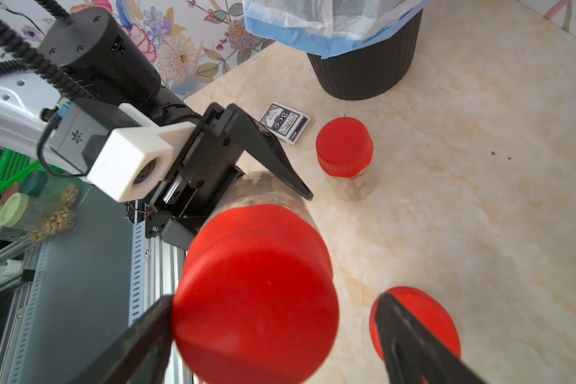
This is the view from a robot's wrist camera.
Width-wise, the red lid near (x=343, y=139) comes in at 2.6in.
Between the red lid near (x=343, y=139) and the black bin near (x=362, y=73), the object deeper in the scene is the black bin.
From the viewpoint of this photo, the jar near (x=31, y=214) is 24.0in away.
